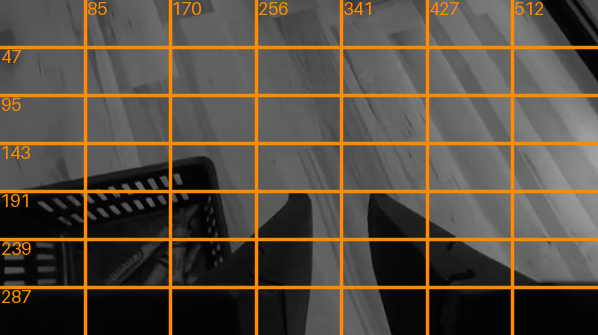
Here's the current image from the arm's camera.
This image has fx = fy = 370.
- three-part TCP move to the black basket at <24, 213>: 161 mm left; 46 mm down; 72 mm forward
